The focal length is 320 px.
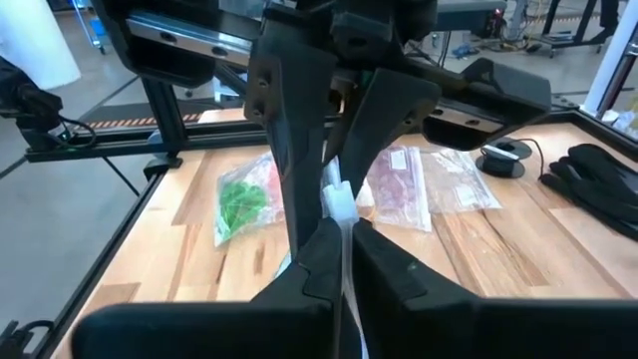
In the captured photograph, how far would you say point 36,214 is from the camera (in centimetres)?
181.5

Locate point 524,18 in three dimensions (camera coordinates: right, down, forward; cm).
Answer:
(248.1, -191.2, 380.8)

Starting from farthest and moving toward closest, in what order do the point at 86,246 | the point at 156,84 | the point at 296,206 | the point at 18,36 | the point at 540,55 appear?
the point at 540,55, the point at 18,36, the point at 86,246, the point at 156,84, the point at 296,206

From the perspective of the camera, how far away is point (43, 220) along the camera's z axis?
69.65 inches

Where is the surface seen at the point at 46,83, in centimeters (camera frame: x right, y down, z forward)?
(-286.2, -101.8, 339.7)

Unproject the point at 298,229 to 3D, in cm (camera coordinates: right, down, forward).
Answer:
(-0.6, 1.8, 11.6)

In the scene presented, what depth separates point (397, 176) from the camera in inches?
17.98

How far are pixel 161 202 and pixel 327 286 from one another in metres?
0.464

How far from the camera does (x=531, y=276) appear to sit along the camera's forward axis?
324 mm

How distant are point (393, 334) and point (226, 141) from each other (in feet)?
1.848

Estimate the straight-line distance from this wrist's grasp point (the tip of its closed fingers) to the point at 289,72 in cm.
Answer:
6.0

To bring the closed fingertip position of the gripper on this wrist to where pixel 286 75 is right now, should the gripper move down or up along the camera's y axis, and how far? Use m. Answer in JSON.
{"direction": "up", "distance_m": 0.056}

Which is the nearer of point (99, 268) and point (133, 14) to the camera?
point (133, 14)

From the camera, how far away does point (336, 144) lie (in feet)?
0.444

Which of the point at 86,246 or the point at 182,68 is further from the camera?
the point at 86,246

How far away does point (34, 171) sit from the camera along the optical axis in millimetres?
2229

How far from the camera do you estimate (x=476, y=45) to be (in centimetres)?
382.4

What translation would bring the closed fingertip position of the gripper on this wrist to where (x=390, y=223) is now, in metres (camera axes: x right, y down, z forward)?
(0.080, 0.036, 0.290)

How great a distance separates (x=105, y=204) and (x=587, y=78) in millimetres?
4047

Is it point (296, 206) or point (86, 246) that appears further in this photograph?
point (86, 246)

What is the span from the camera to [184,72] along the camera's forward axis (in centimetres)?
15.0

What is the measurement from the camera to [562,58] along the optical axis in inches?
137.63

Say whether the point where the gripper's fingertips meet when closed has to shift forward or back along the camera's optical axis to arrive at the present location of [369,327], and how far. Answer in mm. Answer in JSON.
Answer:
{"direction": "back", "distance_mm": 25}

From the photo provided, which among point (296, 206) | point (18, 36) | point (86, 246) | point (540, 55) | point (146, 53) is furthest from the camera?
point (540, 55)

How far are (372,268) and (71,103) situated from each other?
394.7 cm

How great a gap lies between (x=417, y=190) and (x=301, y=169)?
1.138 feet
